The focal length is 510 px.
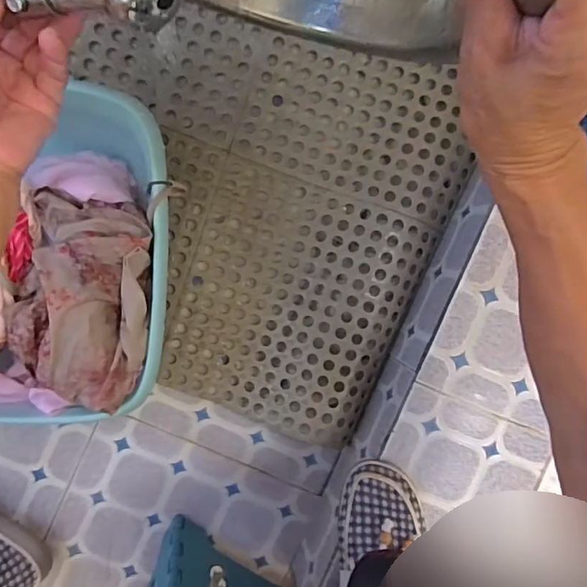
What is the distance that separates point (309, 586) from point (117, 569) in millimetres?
249

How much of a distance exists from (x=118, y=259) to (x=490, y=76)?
338mm

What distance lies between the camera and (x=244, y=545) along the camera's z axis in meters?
0.650

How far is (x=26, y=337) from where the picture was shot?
0.453m

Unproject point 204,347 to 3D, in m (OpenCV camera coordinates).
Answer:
(-0.109, 0.066, 0.612)

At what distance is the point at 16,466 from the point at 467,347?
549 millimetres

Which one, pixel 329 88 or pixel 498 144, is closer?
pixel 498 144

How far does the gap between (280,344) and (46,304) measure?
0.266m

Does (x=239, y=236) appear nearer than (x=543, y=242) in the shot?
No

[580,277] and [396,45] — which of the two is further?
[396,45]

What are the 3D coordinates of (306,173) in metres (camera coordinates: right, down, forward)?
(0.014, -0.139, 0.610)

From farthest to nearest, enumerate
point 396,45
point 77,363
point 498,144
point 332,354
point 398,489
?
point 332,354 → point 398,489 → point 77,363 → point 396,45 → point 498,144

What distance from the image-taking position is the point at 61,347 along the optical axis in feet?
1.491

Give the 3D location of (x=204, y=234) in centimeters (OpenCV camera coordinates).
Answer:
(-10.6, -6.9, 60.6)

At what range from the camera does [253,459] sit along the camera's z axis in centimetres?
64.0

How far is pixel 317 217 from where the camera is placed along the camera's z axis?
2.005 feet

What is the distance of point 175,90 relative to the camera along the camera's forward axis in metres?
0.582

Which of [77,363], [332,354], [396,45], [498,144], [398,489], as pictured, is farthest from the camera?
[332,354]

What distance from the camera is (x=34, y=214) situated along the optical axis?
1.592 feet

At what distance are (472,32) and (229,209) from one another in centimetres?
39.3

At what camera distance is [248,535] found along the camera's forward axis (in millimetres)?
647

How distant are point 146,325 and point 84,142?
0.761ft

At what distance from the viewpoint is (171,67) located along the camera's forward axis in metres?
0.580
